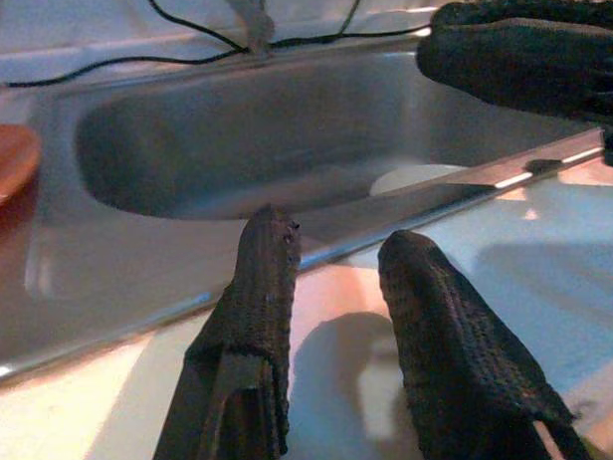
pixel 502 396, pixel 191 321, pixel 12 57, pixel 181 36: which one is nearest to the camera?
pixel 502 396

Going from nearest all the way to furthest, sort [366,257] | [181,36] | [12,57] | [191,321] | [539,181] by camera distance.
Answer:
[191,321], [366,257], [539,181], [12,57], [181,36]

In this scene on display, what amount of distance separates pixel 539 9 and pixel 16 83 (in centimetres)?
52.0

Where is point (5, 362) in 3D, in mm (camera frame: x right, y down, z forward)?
(-81, 36, 106)

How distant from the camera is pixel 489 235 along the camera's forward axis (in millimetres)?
151

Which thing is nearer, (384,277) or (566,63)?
(384,277)

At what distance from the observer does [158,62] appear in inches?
19.87

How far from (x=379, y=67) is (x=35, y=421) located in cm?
56.7

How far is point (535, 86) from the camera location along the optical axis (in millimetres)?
132

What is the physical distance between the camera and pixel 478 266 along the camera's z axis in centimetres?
13.6

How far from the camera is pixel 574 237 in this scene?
15.0 centimetres

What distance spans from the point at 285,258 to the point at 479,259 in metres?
0.084

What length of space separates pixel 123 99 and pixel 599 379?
44.7 cm

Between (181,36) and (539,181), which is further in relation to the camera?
(181,36)

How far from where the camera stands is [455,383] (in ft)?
0.204

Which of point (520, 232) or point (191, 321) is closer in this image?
point (191, 321)

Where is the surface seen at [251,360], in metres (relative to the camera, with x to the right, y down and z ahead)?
(-0.009, 0.020, 0.061)

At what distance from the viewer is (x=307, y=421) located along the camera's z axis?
95mm

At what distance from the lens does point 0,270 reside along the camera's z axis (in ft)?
0.475

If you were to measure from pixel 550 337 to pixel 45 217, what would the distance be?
0.204 m

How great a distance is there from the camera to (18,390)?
102mm

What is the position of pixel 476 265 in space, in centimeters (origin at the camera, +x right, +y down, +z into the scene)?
(5.8, 1.2, 13.7)

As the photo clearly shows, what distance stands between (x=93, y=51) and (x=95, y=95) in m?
0.105
